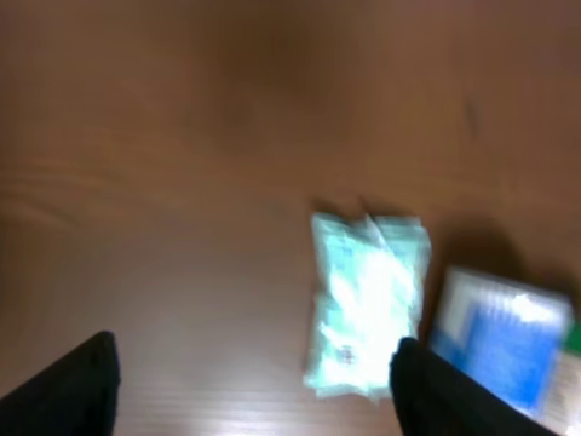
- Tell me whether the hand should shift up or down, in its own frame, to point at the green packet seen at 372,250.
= down
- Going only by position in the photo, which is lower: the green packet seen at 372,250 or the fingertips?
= the fingertips
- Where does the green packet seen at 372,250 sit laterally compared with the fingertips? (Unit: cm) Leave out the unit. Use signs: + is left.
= -8.9
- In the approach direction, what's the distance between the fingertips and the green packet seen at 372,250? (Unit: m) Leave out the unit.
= 0.201
